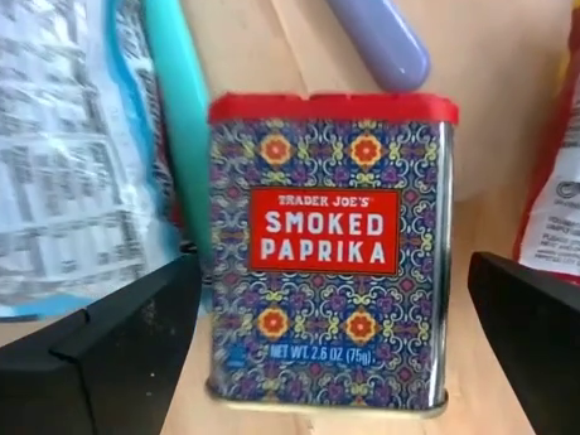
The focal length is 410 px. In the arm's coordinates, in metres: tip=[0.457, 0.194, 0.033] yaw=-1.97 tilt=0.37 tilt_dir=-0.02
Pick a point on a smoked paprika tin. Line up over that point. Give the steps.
Smoked paprika tin: pixel (330, 164)
Going straight down, the gripper lands at: (346, 276)
Offset right in the image ≈ -0.004 m
Offset up in the image ≈ 0.029 m
Image right, in the arm's axes = (cos(yaw), sin(yaw)) = (cos(-1.97), sin(-1.97)) = (-0.389, -0.921)
Image up, in the arm's axes = (-sin(yaw), cos(yaw)) = (0.921, -0.389)
Move = offset right · image right + offset up · image up = -0.004 · (-0.389, -0.921) + 0.029 · (0.921, -0.389) = (0.028, -0.008) m
Target = tip + move = (0.457, 0.194) + (0.028, -0.008) = (0.485, 0.186) m
Length of the move = √(0.028² + (-0.008)²) = 0.029 m
Lined up to begin with (within 0.02 m)? 0.029 ≥ 0.02, so no
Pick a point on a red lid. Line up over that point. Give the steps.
Red lid: pixel (412, 106)
Going straight down, the gripper lands at: (346, 276)
Offset right in the image ≈ 0.016 m
Offset up in the image ≈ 0.042 m
Image right, in the arm's axes = (cos(yaw), sin(yaw)) = (cos(-1.97), sin(-1.97)) = (-0.389, -0.921)
Image up, in the arm's axes = (-sin(yaw), cos(yaw)) = (0.921, -0.389)
Move = offset right · image right + offset up · image up = 0.016 · (-0.389, -0.921) + 0.042 · (0.921, -0.389) = (0.032, -0.031) m
Target = tip + move = (0.457, 0.194) + (0.032, -0.031) = (0.489, 0.163) m
Length of the move = √(0.032² + (-0.031)²) = 0.045 m
Lined up to begin with (within 0.02 m)? 0.045 ≥ 0.02, so no
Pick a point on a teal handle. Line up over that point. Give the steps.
Teal handle: pixel (185, 96)
Going straight down, the gripper lands at: (346, 276)
Offset right in the image ≈ -0.056 m
Offset up in the image ≈ 0.055 m
Image right, in the arm's axes = (cos(yaw), sin(yaw)) = (cos(-1.97), sin(-1.97)) = (-0.389, -0.921)
Image up, in the arm's axes = (-sin(yaw), cos(yaw)) = (0.921, -0.389)
Move = offset right · image right + offset up · image up = -0.056 · (-0.389, -0.921) + 0.055 · (0.921, -0.389) = (0.072, 0.030) m
Target = tip + move = (0.457, 0.194) + (0.072, 0.030) = (0.529, 0.224) m
Length of the move = √(0.072² + 0.030²) = 0.078 m
Lined up to begin with (within 0.02 m)? 0.078 ≥ 0.02, so no
